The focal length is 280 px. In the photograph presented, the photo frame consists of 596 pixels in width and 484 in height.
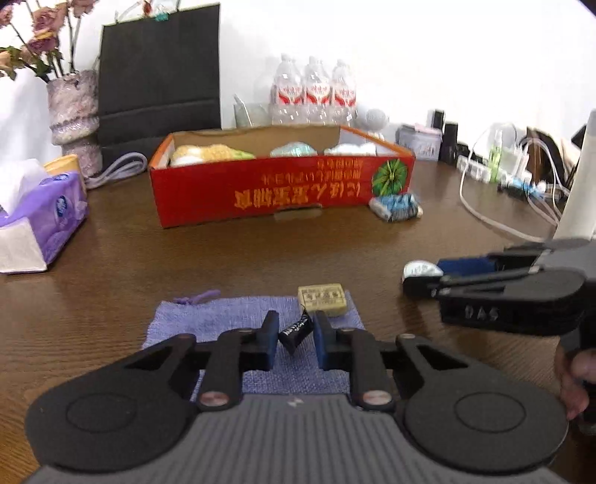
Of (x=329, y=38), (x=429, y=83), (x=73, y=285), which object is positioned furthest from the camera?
(x=429, y=83)

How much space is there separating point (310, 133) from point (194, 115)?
220 millimetres

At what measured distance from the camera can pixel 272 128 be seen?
1.534 ft

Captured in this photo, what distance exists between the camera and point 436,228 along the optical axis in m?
0.314

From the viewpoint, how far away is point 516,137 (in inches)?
28.18

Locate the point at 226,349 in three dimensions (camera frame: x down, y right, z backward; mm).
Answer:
(32, -23, -85)

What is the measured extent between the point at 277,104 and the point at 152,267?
449 mm

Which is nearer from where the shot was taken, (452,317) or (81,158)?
(452,317)

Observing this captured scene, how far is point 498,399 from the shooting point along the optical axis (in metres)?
0.048

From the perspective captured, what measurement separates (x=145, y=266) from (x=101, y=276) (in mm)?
46

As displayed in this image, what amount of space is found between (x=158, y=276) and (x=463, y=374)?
226 millimetres

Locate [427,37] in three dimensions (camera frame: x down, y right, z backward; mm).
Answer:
(-563, 345, -515)

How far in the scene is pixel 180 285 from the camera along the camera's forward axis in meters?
0.211

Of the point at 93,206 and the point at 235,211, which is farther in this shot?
the point at 93,206

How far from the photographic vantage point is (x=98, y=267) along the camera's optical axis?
221 millimetres

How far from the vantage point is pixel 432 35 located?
511 millimetres

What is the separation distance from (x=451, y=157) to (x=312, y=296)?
632 mm

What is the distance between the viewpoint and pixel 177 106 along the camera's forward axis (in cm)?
43.1

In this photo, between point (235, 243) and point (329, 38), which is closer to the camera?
point (235, 243)

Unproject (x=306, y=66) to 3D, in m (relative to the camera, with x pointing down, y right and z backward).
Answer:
(-0.404, 0.020, -0.518)

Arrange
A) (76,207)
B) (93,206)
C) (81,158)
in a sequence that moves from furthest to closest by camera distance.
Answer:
(81,158)
(93,206)
(76,207)

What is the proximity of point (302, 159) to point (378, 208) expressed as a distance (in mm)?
110

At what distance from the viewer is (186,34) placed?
1.186 ft
